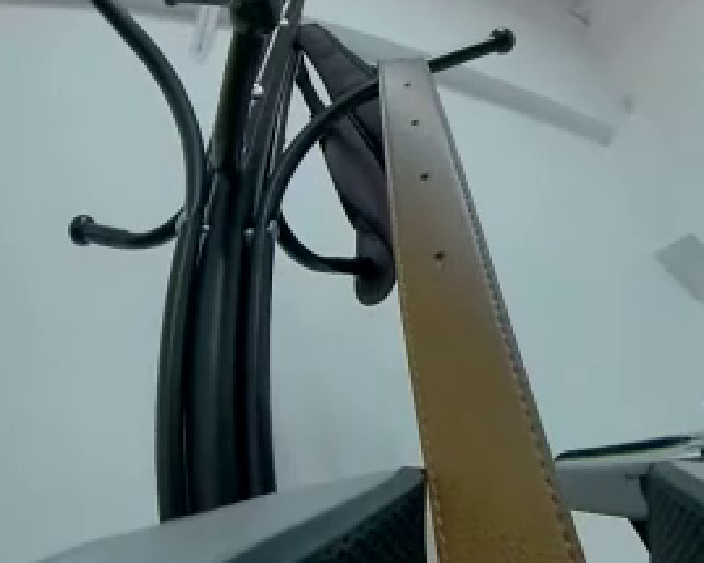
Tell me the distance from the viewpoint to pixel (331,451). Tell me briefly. The distance between the lens and pixel (331,451) is 0.568 metres.
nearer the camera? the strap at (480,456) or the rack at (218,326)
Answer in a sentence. Of the strap at (480,456) and the rack at (218,326), nearest the camera position is the strap.
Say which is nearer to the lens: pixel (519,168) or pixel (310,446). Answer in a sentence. Looking at pixel (519,168) and pixel (310,446), the camera sits closer to pixel (310,446).
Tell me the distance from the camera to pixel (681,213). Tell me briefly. From the lens, pixel (681,213) is about 0.935 metres away.
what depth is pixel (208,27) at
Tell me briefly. The camera is separated from pixel (208,27) by 0.870 metres.
